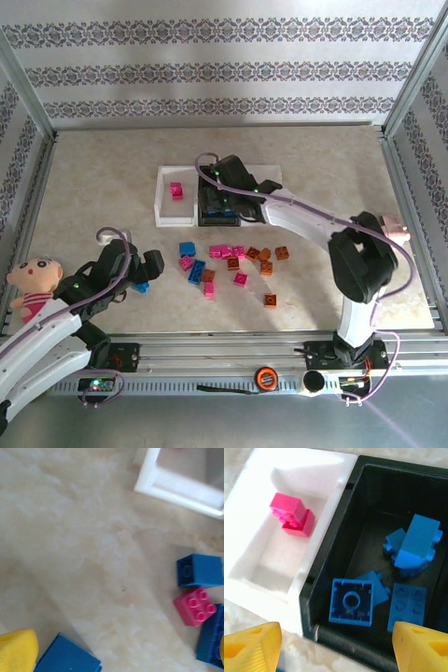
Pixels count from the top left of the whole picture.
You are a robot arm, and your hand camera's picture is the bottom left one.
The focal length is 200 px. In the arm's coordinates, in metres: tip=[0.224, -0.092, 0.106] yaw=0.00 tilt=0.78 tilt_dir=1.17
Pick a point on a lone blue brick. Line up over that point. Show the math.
Lone blue brick: at (66, 666)
Going straight down, the gripper lands at: (91, 628)
Error right in the picture ≈ -0.022 m
Error up in the picture ≈ -0.025 m
Picture right, in the arm's axes = (cos(yaw), sin(yaw)) = (cos(0.00), sin(0.00)) = (1.000, 0.000)
Picture up, in the arm's axes = (-sin(yaw), cos(yaw)) = (0.000, 1.000)
Move = error right × picture right + error up × picture up = -0.022 × (1.000, 0.000) + (-0.025) × (0.000, 1.000) = (-0.022, -0.025) m
Target = tip + move = (0.224, -0.092) + (-0.022, -0.025) = (0.202, -0.117) m
Distance to move = √((-0.022)² + (-0.025)²) = 0.033 m
Already lined up (within 0.02 m)? 0.033 ≥ 0.02, so no
